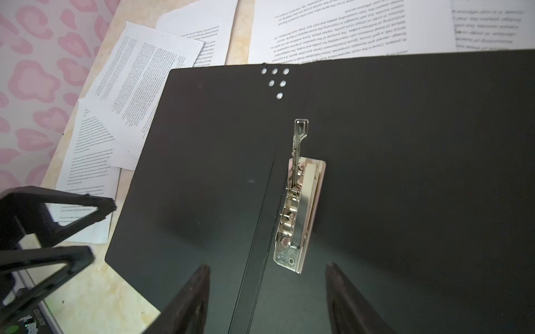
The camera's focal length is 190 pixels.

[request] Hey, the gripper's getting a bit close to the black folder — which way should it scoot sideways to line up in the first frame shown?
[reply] Right
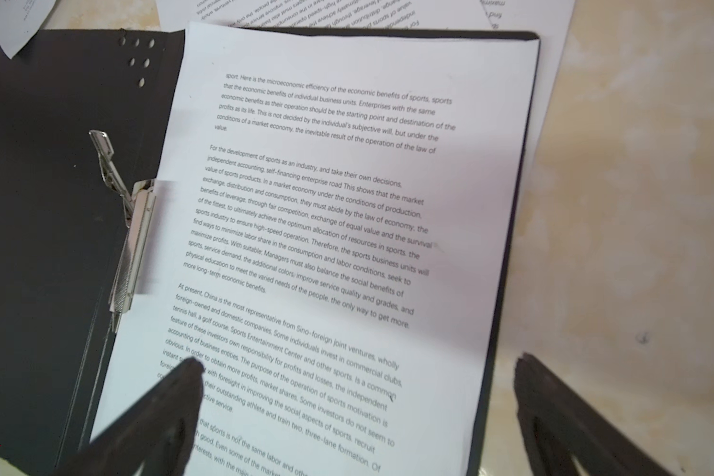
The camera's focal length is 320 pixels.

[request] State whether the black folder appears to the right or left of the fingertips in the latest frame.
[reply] Left
